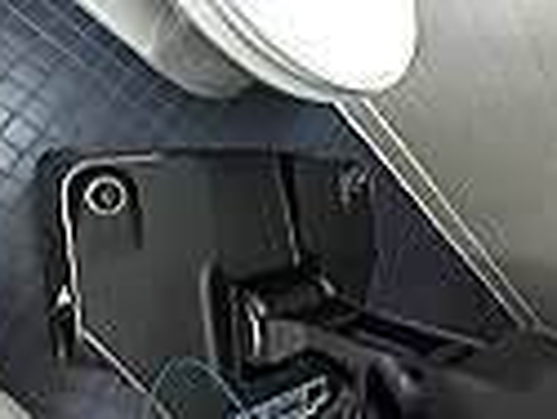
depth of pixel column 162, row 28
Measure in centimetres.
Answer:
91.3cm.
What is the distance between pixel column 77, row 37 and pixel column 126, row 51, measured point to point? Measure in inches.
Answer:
3.8in.
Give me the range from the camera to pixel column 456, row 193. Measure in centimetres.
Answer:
138.0cm.
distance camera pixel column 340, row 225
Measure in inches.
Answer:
34.7in.
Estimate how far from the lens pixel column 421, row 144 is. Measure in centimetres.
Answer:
124.4cm.
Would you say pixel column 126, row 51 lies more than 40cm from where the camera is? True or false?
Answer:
True.
